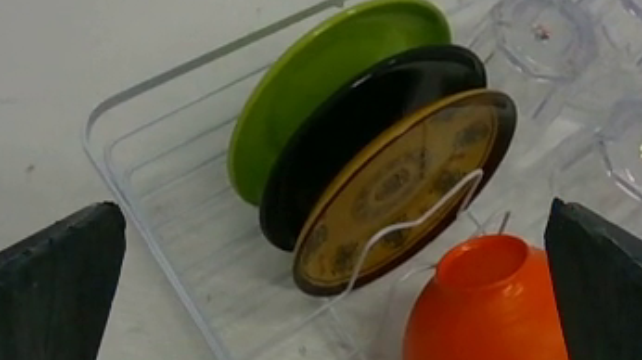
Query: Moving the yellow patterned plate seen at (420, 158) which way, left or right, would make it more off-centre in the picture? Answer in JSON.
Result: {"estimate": "right"}
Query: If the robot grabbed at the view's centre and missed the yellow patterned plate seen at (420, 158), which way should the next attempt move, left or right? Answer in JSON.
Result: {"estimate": "right"}
